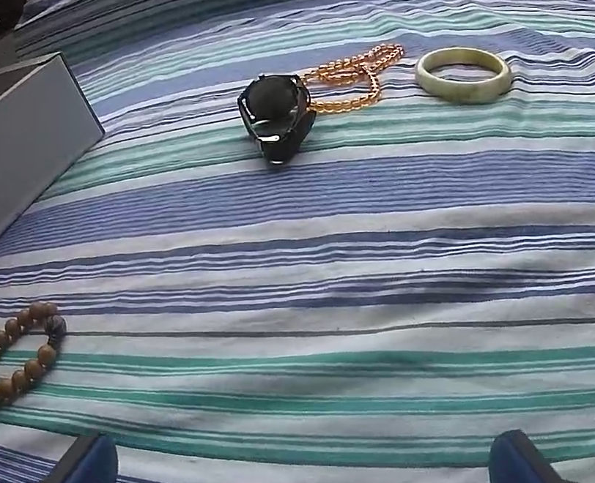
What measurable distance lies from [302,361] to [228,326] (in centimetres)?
4.5

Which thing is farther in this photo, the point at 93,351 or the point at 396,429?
the point at 93,351

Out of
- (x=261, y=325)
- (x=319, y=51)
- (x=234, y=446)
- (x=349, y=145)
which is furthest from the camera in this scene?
(x=319, y=51)

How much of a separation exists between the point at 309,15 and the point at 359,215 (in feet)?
1.252

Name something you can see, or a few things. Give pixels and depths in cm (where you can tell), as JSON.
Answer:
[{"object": "amber bead chain", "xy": [353, 75]}, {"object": "brown wooden bead bracelet", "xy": [43, 357]}, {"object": "black watch", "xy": [276, 112], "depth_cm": 33.5}, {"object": "pale green bangle", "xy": [463, 95]}]

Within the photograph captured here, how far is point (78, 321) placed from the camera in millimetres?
244

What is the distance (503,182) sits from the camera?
9.39 inches

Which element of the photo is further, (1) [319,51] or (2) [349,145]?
(1) [319,51]

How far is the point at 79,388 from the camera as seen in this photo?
20.9 centimetres

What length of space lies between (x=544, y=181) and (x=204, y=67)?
373 mm

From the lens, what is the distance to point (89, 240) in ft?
0.970

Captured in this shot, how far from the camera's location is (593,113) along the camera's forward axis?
26.7 cm

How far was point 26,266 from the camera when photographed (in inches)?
11.79

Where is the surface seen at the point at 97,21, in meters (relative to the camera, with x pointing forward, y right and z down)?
(0.650, -0.336, -0.385)

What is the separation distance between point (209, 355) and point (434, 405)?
0.105 metres

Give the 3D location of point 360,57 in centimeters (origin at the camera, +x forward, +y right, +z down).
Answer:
(36.7, 5.3, -16.1)

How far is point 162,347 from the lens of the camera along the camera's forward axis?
8.46 inches

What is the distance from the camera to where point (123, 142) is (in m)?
0.387
